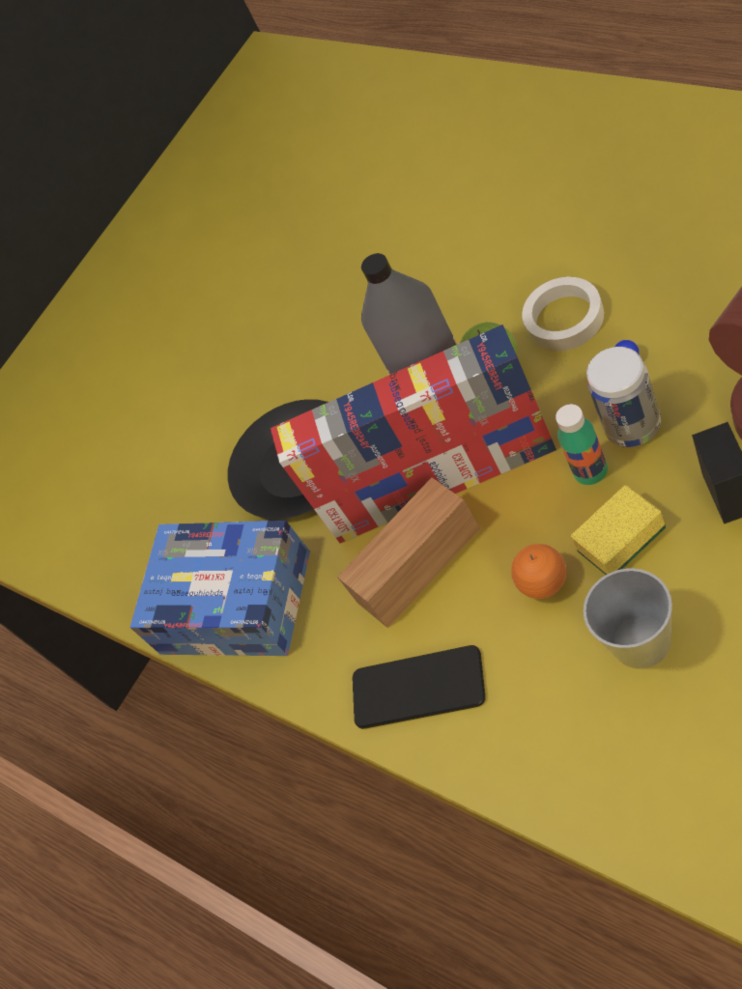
Any idea how far the box at (414, 435) is from the phone at (418, 687) (metres)?
0.29 m
Depth reading at the spot at (257, 866) (metres)?
2.21 m
Depth of the cup at (631, 616) from the viewer (metres)?
1.42 m
At what distance from the camera does the phone at (418, 687) appear (metres)?
1.47 m
I'd like the distance from the camera to the box at (414, 435). (Unit: metres)
1.49 m
Need depth of the bottle at (581, 445) from the camera. (Unit: metres)
1.47 m
